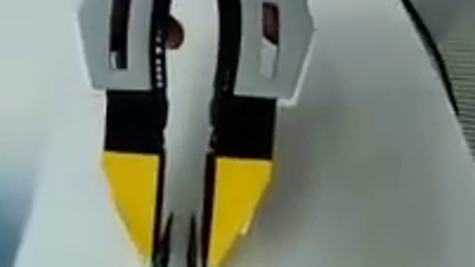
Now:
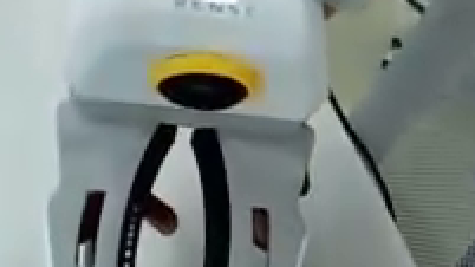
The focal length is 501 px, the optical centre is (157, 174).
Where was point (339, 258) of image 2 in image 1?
[380, 126]
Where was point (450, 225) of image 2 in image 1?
out of view
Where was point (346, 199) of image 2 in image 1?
[394, 69]
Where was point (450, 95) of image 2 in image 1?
out of view
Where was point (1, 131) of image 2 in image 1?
out of view
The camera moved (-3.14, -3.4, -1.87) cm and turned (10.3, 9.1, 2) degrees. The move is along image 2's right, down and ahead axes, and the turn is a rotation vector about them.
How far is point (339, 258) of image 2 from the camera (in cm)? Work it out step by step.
Same point in image 1: (380, 126)
Lens distortion: too large to triangulate
Depth ≈ 28.9 cm
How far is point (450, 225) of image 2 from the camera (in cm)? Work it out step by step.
Same point in image 1: out of view, so can't triangulate
Depth ≈ 30.1 cm
